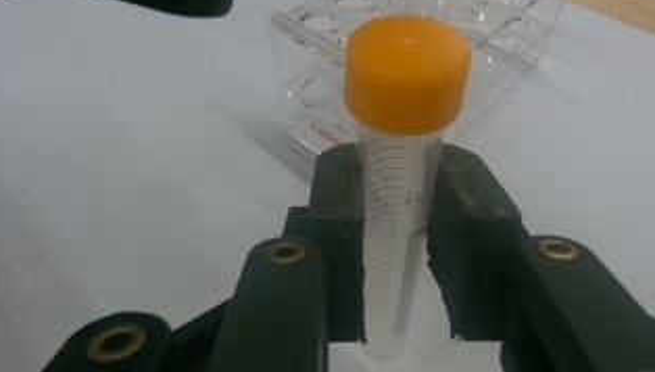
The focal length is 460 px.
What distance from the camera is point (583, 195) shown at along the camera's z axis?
0.23m

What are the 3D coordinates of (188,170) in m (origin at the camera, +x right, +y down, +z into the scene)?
(-0.073, -0.008, 0.246)

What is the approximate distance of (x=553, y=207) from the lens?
22.3 cm

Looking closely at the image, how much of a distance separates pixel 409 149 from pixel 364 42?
0.061 feet

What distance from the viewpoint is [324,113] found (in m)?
0.22

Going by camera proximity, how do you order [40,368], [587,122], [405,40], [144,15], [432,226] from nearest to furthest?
[405,40] < [432,226] < [40,368] < [587,122] < [144,15]

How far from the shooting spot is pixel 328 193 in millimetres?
82

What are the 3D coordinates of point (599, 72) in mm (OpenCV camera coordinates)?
(180, -75, 286)

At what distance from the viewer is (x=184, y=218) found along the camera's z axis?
22.8 cm

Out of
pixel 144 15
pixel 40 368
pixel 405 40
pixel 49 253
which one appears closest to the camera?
pixel 405 40

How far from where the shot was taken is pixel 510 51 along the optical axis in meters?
0.27

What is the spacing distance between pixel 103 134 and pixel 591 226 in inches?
10.45

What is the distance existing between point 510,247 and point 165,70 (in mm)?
274

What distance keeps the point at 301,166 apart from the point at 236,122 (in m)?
0.05

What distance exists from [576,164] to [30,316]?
27.3 cm

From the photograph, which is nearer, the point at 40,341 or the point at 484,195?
the point at 484,195

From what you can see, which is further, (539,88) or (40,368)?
(539,88)

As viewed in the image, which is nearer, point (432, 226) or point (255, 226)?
point (432, 226)

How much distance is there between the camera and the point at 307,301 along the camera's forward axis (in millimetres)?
61

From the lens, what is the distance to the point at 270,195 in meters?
0.23

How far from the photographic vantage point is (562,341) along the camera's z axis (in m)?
0.06

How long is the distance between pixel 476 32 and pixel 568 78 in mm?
124

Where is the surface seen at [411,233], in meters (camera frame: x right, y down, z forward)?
(0.017, 0.010, 0.092)
